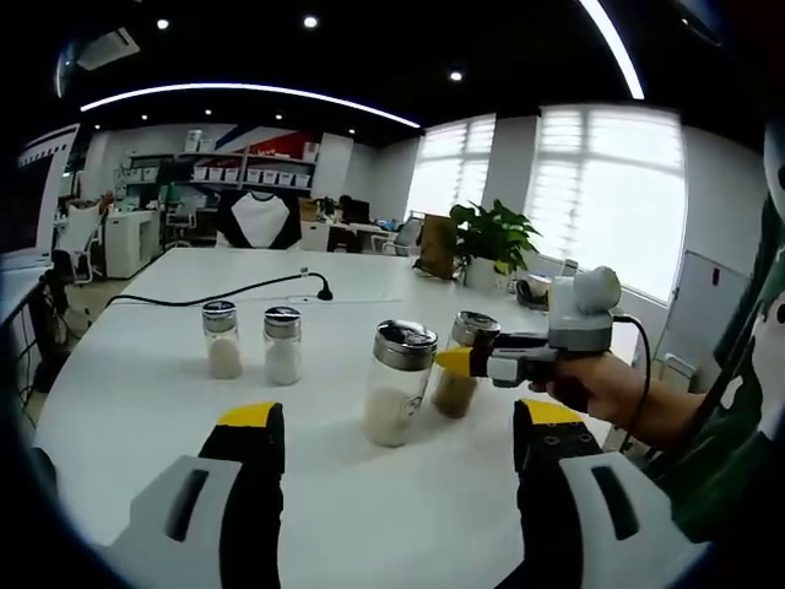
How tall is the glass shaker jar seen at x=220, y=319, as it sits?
0.089 m
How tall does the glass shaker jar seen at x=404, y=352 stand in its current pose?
0.121 m
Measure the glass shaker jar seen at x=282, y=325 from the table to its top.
0.088 m
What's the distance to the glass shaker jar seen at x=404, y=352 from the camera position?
0.195 m
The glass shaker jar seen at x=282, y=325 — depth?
0.256 m
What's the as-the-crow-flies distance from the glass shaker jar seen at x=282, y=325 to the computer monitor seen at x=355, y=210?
3.297 m
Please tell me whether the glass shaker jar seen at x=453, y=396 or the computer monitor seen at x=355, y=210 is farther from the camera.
the computer monitor
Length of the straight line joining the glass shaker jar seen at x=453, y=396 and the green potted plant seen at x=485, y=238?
0.763 m
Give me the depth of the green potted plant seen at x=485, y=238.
0.922 m
